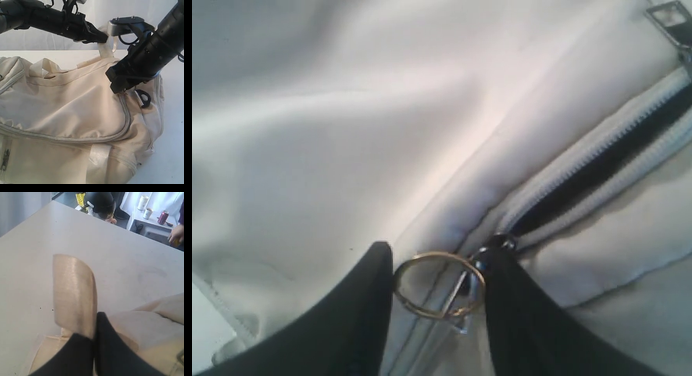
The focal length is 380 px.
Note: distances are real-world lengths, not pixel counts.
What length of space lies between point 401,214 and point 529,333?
11.9 centimetres

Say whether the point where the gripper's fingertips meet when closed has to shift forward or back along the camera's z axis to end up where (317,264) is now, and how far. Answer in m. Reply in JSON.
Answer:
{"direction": "forward", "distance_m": 0.074}

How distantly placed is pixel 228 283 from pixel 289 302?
38 millimetres

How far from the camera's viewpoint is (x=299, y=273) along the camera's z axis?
0.196m

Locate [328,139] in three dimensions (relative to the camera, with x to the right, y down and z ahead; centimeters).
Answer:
(-5.6, -1.6, 19.2)

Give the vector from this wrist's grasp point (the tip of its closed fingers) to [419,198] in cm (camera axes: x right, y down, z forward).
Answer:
(-0.9, -1.9, 5.9)

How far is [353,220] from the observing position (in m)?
0.191

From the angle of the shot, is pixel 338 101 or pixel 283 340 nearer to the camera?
pixel 283 340

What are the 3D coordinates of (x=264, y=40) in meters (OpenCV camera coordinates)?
(-0.100, -0.074, 0.221)

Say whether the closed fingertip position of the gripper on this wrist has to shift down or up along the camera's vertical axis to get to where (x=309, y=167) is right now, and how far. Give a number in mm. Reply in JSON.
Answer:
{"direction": "up", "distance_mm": 34}

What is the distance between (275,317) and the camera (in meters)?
0.191

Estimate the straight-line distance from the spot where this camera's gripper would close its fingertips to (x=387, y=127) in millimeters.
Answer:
88

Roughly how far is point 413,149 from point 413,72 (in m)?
0.038

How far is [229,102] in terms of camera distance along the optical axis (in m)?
0.215

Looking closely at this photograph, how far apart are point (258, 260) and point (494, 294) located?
5.89 inches

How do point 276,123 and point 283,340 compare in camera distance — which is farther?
point 276,123

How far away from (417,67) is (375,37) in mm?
31

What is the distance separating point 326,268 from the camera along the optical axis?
19.3 cm

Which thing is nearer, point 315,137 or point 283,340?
point 283,340

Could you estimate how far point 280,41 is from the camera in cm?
21.9

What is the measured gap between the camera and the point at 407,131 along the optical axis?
184mm

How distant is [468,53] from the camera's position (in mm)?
180

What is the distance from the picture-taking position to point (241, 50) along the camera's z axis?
0.221 meters

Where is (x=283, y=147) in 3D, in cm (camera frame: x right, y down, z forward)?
(-7.9, -1.2, 19.5)

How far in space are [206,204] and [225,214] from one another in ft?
0.040
